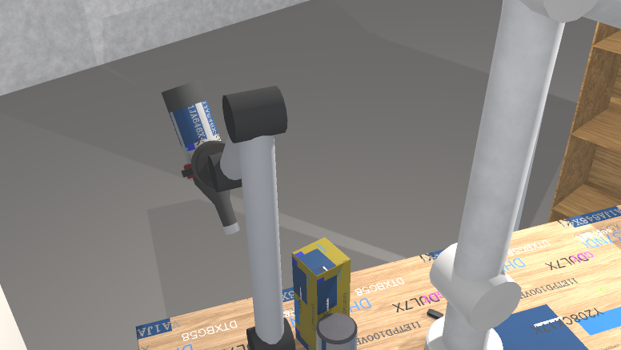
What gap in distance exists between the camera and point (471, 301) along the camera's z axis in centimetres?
91.3

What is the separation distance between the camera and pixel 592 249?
1.293m

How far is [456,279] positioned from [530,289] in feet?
1.085

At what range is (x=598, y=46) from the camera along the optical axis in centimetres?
186.5

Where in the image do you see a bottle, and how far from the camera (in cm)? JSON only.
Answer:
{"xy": [195, 134], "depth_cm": 111.6}

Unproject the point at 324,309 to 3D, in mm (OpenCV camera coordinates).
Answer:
(23, 222, 994)

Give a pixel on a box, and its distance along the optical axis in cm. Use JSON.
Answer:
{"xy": [318, 287], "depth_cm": 95.9}

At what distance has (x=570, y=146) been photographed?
2.088 meters

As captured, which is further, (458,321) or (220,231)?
(220,231)

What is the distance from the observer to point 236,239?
8.527 ft

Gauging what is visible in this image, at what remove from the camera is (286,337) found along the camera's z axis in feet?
3.041

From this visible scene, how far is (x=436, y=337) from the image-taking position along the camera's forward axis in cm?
105.4

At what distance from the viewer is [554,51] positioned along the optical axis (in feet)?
2.410

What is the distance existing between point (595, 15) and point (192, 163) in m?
0.666

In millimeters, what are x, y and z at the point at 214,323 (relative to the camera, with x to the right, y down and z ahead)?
(-182, 281, 1137)

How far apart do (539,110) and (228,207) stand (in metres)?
0.618

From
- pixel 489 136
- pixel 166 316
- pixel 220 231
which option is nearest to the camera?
pixel 489 136

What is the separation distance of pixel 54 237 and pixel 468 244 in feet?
7.277

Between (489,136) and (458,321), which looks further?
(458,321)

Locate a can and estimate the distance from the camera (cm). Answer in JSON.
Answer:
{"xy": [336, 345], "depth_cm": 94.2}
